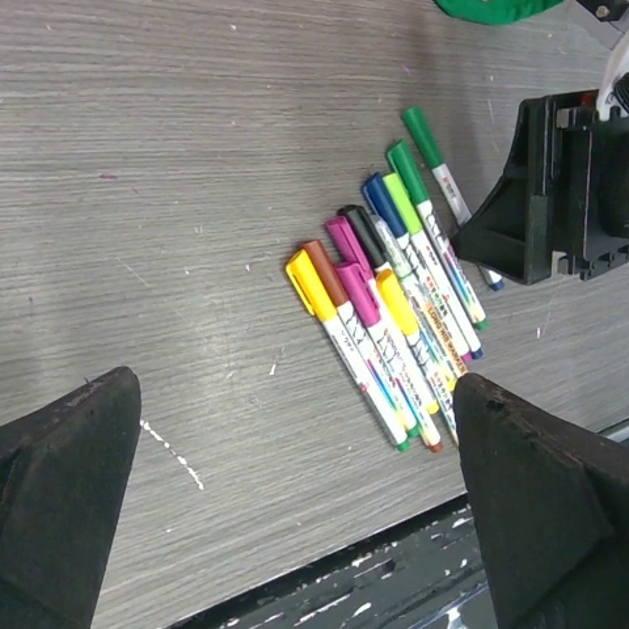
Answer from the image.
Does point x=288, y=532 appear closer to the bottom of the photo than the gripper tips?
Yes

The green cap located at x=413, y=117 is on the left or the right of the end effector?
Right

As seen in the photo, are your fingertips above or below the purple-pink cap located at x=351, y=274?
Below

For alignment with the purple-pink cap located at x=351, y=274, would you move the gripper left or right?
Right

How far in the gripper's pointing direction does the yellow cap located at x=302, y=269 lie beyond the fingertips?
14.1 cm

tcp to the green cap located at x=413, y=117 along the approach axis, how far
25.2 cm

